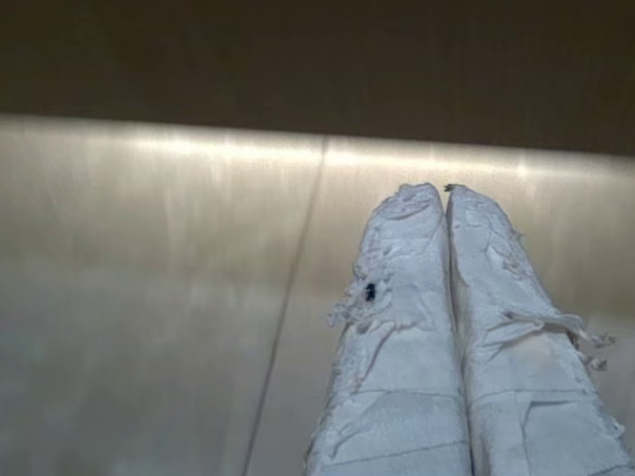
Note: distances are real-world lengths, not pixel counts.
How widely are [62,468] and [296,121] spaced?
43.9 centimetres

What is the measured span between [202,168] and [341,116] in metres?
0.335

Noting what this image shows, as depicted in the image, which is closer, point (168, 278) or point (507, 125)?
point (507, 125)

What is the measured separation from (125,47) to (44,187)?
0.403 metres

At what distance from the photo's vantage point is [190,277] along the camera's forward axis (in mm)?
823

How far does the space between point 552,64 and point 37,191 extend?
69.5 cm

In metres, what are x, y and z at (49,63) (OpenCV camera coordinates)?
(-0.235, -0.154, 0.637)

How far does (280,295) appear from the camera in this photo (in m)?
0.787

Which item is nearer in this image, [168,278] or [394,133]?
[394,133]

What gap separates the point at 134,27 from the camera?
1.884ft

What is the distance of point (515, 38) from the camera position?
0.492 m

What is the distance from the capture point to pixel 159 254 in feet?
2.783

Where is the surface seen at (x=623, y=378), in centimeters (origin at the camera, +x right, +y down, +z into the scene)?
(31.3, 14.4, 67.2)

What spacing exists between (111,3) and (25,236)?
0.442m

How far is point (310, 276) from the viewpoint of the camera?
0.790m

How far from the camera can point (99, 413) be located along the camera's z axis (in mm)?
762

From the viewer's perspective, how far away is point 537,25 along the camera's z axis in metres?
0.478

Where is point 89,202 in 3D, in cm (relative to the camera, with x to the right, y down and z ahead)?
(-28.8, -4.5, 91.0)

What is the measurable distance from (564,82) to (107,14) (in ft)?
1.194

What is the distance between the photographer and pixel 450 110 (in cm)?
57.5
